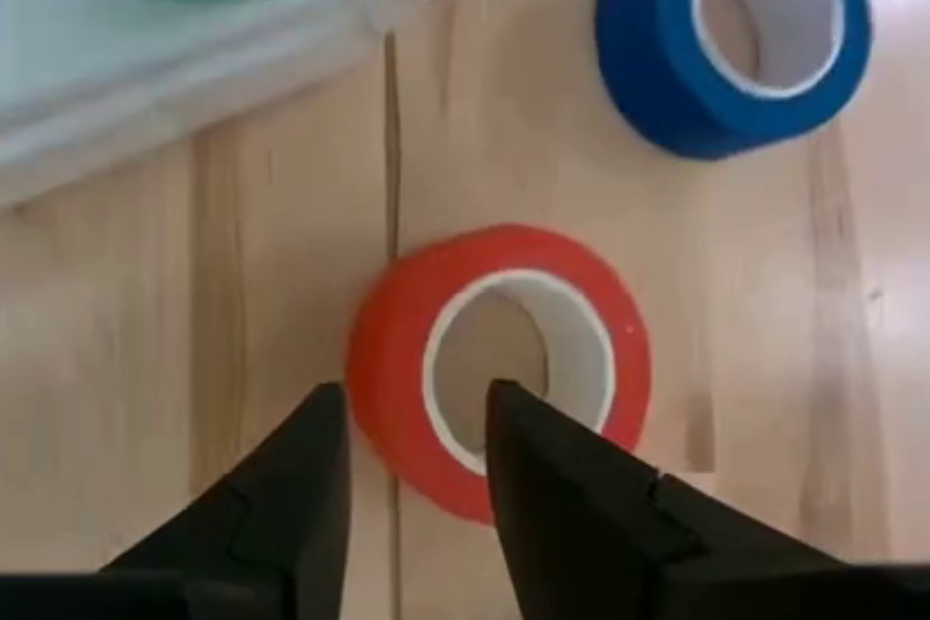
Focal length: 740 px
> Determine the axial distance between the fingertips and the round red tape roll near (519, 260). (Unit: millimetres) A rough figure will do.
53
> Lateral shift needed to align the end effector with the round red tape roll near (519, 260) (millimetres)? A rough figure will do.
right by 22
